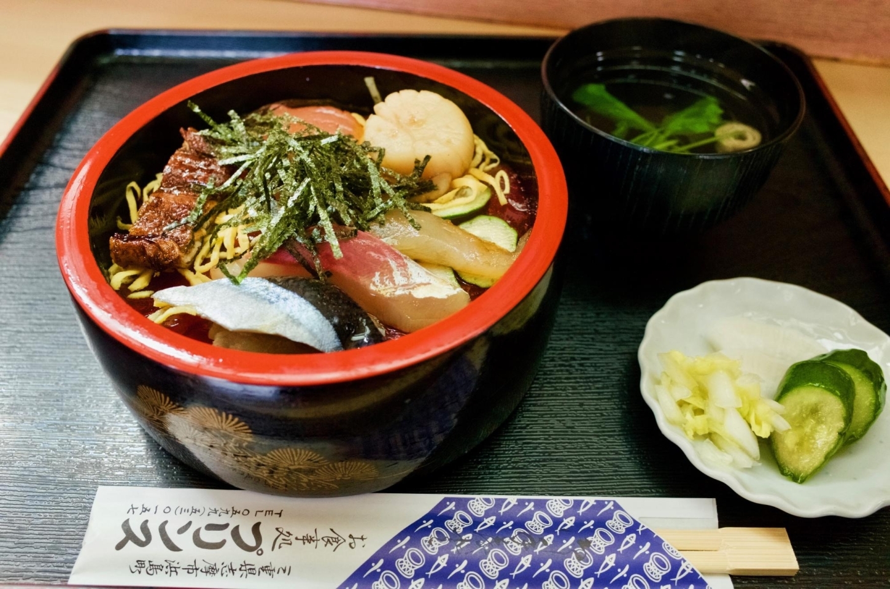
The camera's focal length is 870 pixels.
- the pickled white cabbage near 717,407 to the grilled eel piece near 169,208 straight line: 21 centimeters
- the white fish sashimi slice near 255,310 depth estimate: 27 centimeters
